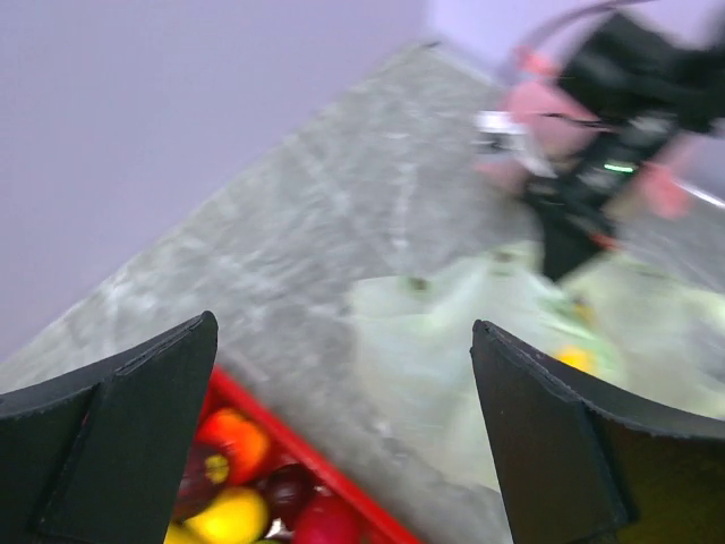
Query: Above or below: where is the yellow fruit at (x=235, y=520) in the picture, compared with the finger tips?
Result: below
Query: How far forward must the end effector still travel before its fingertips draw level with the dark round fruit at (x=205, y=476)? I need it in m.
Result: 0.024 meters
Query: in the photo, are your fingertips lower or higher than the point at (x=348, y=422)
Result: higher
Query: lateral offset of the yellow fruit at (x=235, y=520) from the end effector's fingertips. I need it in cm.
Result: 11.1 centimeters to the left
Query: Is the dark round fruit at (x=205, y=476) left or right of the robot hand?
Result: left
